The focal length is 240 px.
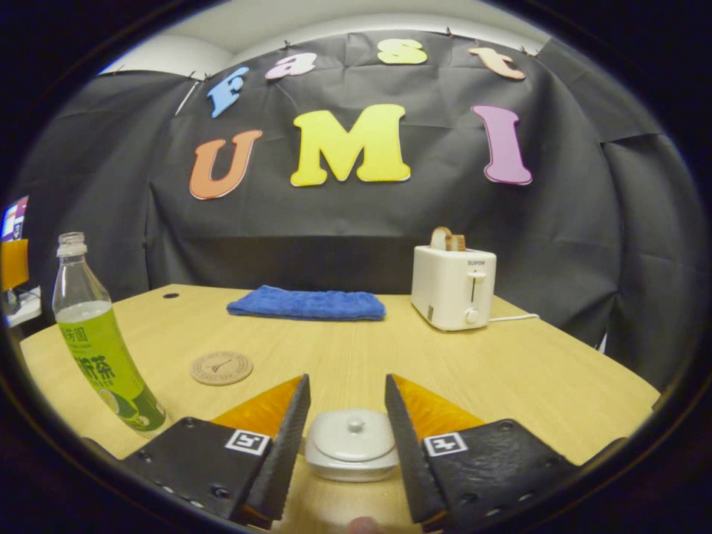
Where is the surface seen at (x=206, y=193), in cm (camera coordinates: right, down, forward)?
(-54.8, -31.3, 70.4)

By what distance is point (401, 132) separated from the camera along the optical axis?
0.588m

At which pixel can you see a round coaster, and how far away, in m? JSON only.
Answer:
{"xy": [221, 367], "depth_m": 0.249}

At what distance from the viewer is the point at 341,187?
0.642m

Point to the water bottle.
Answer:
[99,348]

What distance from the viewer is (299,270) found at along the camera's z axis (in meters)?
0.683

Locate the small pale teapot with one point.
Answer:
(351, 449)

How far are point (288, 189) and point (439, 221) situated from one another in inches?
17.80

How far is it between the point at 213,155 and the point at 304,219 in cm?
52.9

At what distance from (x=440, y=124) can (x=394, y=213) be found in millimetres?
362

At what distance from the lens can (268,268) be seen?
69.3 centimetres

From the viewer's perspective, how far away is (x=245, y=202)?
68.2 cm

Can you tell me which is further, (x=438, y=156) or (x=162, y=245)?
(x=162, y=245)

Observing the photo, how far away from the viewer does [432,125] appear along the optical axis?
1.847 feet

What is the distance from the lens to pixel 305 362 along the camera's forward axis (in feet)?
0.984

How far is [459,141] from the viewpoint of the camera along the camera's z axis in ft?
1.791

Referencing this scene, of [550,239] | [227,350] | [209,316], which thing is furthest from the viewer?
[550,239]

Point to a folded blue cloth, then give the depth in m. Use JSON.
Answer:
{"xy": [308, 304], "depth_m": 0.514}

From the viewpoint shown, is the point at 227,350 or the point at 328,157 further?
the point at 328,157

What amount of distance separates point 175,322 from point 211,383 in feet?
0.884

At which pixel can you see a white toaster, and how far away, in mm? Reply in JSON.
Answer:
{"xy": [454, 285], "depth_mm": 397}

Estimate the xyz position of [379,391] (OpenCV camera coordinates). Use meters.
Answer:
(0.027, 0.161, 0.236)
